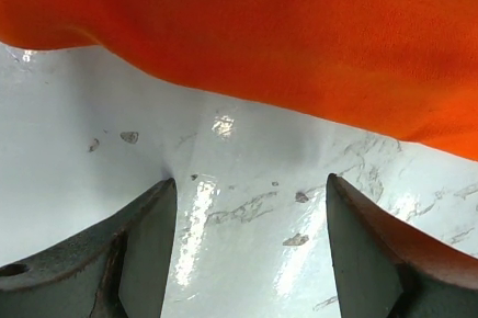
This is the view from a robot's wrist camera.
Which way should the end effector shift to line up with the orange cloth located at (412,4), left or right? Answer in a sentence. That's right.
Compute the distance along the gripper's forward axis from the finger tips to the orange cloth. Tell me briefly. 0.027 m from the fingertips.
